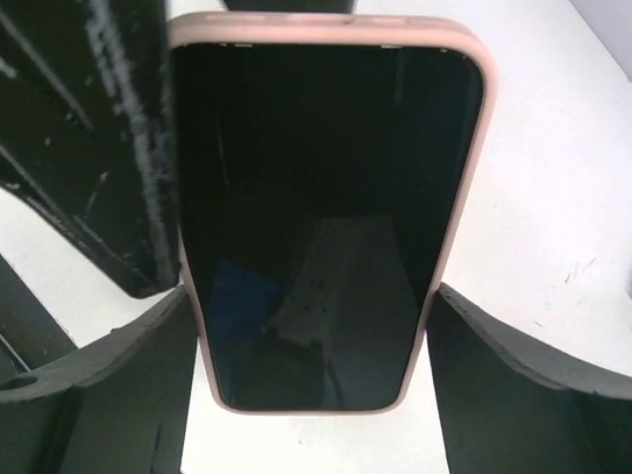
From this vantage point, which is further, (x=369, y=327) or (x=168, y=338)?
(x=369, y=327)

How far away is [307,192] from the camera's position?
0.11 meters

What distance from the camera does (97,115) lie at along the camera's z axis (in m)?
0.07

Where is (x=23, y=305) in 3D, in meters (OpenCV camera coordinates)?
(-0.224, 0.053, 0.346)

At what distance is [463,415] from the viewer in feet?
0.35

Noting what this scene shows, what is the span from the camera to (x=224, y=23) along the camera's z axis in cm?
8.9

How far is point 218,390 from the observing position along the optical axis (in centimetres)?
16.2

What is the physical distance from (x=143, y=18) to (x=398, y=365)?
0.13m

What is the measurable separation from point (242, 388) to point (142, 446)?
69 mm

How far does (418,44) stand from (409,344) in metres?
0.09

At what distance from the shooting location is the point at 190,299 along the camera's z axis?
0.13m

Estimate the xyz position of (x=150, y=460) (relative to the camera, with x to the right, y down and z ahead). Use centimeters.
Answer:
(-3.6, 4.9, 9.8)

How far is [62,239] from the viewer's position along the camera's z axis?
36.3 cm

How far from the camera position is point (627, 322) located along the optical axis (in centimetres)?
51.2

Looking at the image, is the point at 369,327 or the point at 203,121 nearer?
the point at 203,121

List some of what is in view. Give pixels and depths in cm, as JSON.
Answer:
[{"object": "pink-cased phone", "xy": [321, 174], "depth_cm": 10.9}]

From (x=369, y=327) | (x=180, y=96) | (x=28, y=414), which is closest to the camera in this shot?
(x=28, y=414)

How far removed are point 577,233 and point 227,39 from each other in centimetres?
53.5
